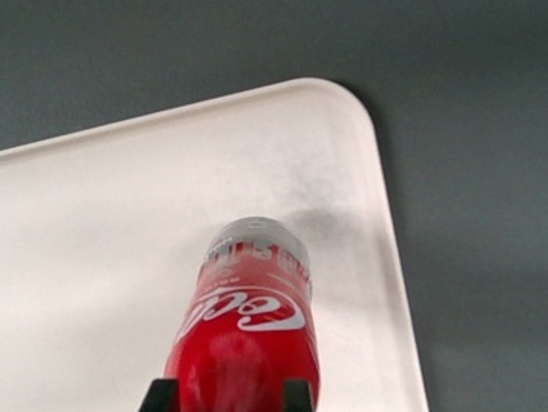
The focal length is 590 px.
### Say the depth of the point at (309,126). [cm] Round it.
approx. 32 centimeters

### Depth reading at the point at (283,156) in cm? Round it.
approx. 32 centimeters

### From this vantage point, how far off is the point at (177,391) in cm? Round it.
approx. 15 centimeters

### How much distance separates the camera from the point at (487,48) in cm? Round it.
approx. 30 centimeters

